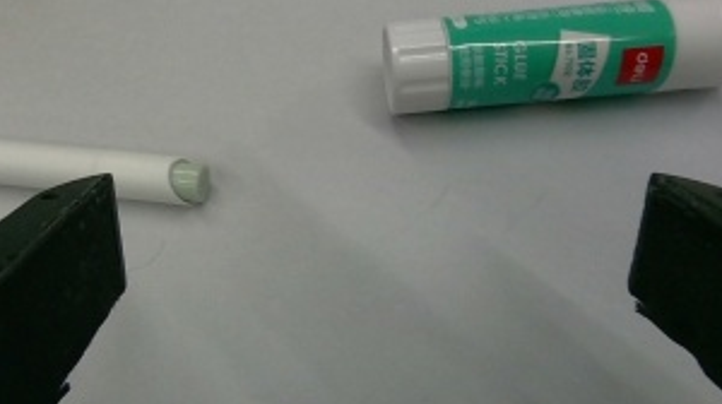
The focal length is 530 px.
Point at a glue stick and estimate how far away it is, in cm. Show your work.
Pixel: (694, 39)
Edges: (576, 4), (585, 98)
Apparent size = √((585 − 576)² + (98 − 4)²) = 94 px
True size ≈ 2.4 cm
Distance from the camera = focal length × true size / apparent size = 530 × 2.4 / 94 = 13.5 cm
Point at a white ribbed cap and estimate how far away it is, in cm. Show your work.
Pixel: (417, 61)
Edges: (415, 23), (420, 112)
Apparent size = √((420 − 415)² + (112 − 23)²) = 89 px
True size ≈ 2.3 cm
Distance from the camera = focal length × true size / apparent size = 530 × 2.3 / 89 = 13.7 cm
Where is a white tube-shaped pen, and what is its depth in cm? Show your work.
Pixel: (32, 164)
Edges: (10, 184), (14, 143)
Apparent size = √((14 − 10)² + (184 − 143)²) = 41 px
True size ≈ 1.1 cm
Distance from the camera = focal length × true size / apparent size = 530 × 1.1 / 41 = 14.2 cm
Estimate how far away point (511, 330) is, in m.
0.119
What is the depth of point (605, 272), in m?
0.124
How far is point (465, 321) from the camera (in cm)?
12.0
